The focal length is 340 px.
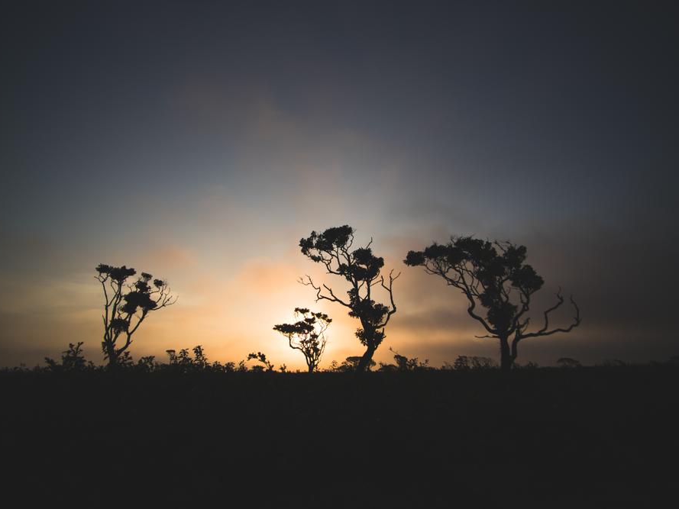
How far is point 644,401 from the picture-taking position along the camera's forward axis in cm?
847

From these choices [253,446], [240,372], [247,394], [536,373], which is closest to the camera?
[253,446]

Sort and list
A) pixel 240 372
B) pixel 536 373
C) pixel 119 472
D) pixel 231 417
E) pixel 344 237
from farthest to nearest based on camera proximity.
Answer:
1. pixel 344 237
2. pixel 536 373
3. pixel 240 372
4. pixel 231 417
5. pixel 119 472

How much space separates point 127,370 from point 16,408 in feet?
10.8

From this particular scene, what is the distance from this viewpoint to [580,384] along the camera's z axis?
10.3 meters

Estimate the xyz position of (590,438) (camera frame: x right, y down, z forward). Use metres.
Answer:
(4.86, 3.58, 6.53)

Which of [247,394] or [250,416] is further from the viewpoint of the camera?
[247,394]

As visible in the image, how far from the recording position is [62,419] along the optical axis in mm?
5821

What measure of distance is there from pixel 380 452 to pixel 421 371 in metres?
8.39

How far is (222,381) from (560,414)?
8180mm

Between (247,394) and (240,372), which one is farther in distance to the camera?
(240,372)

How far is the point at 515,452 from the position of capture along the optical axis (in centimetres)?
607

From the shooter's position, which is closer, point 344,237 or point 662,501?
point 662,501

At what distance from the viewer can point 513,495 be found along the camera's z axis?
494 cm

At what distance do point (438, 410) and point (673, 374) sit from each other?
9.90m

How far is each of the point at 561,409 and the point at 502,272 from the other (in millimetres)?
25159

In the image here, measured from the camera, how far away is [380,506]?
15.2ft

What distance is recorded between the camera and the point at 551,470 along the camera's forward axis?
5594 millimetres

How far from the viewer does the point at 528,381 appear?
11.4 m

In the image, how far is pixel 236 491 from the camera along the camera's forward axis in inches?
187

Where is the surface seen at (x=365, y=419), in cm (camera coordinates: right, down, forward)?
(54, 348, 702)

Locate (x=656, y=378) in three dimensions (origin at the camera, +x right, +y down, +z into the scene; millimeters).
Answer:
(10473, 4127, 11205)

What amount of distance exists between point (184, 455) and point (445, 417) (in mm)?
5186
